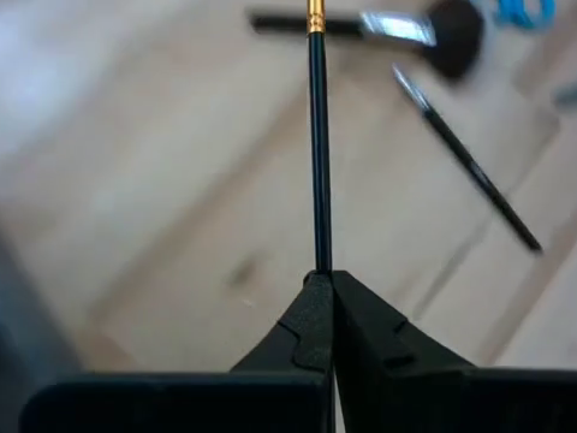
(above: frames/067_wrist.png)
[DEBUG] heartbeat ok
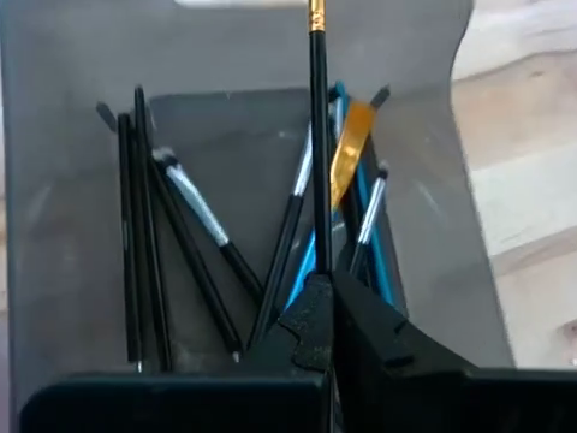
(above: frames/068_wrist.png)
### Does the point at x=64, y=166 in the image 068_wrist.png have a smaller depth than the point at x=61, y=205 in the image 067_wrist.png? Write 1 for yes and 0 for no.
1

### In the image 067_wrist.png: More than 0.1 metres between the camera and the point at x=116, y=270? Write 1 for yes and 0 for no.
1

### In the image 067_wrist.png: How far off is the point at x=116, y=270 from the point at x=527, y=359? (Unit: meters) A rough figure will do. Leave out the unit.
0.22

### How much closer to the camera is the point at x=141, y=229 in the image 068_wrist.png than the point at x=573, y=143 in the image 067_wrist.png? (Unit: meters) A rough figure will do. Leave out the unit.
0.07

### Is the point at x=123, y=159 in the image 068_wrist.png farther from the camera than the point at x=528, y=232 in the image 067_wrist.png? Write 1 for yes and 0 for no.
0

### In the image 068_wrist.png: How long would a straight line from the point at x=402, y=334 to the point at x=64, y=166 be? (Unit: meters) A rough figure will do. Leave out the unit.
0.16

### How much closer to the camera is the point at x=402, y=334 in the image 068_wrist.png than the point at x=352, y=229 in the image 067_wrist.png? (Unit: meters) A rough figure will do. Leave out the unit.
0.14

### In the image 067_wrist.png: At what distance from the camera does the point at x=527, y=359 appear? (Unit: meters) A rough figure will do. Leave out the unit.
0.19

